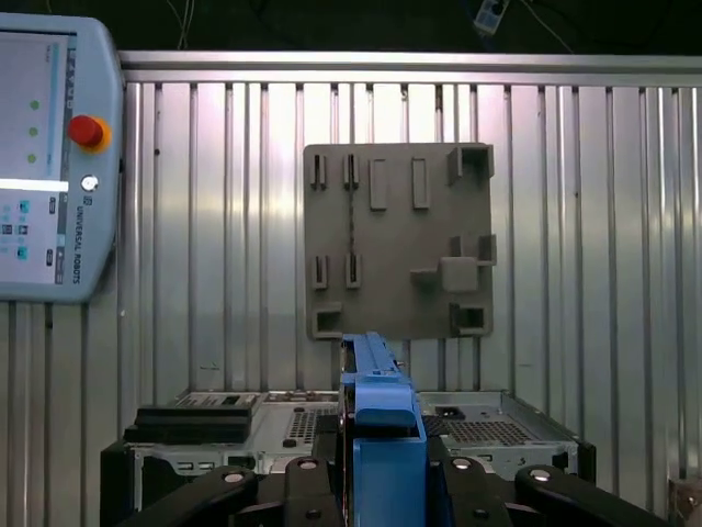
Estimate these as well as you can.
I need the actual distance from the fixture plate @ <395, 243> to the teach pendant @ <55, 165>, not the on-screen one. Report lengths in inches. Roughly 15 inches in a straight line.
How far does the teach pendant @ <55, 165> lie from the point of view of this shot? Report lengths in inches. Around 18 inches.
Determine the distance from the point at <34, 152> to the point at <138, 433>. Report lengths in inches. 13 inches
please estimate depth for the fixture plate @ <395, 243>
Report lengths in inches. 19 inches or so.
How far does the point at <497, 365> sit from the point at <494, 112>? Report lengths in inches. That's roughly 11 inches.
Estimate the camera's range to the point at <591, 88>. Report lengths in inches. Around 20 inches.
